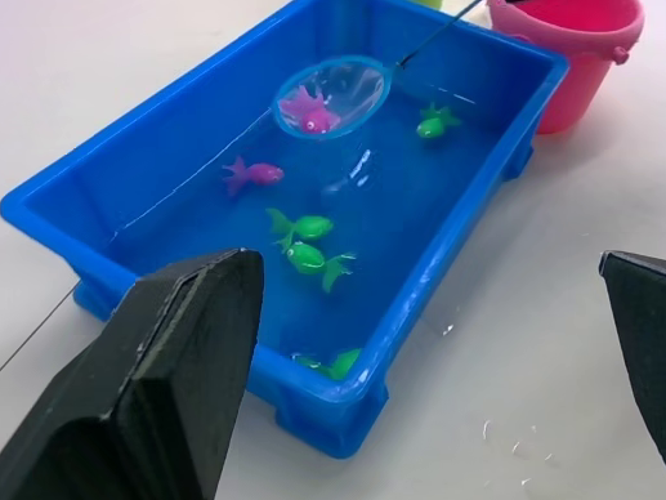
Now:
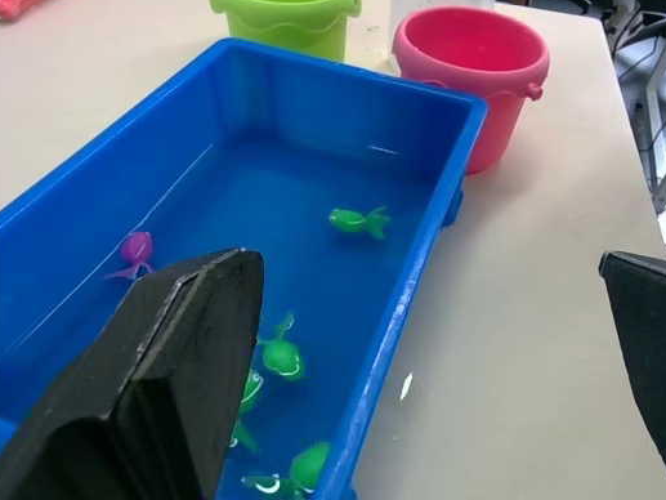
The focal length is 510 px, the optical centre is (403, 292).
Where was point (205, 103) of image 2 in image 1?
[305, 36]
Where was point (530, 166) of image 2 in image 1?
[607, 133]
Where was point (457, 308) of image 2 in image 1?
[508, 254]
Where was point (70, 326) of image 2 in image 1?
[171, 216]
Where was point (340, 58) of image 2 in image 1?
[437, 5]
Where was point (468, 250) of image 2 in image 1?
[528, 203]
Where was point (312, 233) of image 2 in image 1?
[385, 167]
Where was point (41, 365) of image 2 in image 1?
[146, 244]
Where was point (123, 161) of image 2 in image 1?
[229, 80]
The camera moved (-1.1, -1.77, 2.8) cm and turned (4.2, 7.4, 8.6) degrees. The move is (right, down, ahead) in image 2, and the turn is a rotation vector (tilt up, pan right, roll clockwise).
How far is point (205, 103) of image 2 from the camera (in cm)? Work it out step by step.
Match in image 1: (305, 36)
Lens distortion: small
With the camera's turn undone = (305, 36) rotated by (-4.2, -7.4, -8.6) degrees = (204, 95)
Disparity in y = 95 - 103 = -8 px, too small to triangulate
Depth: about 35.1 cm
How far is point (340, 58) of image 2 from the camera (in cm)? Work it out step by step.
Match in image 1: (437, 5)
Lens distortion: small
With the camera's turn undone = (437, 5) rotated by (-4.2, -7.4, -8.6) degrees = (332, 54)
Disparity in x = 332 - 340 = -8 px, too small to triangulate
Depth: about 44.4 cm
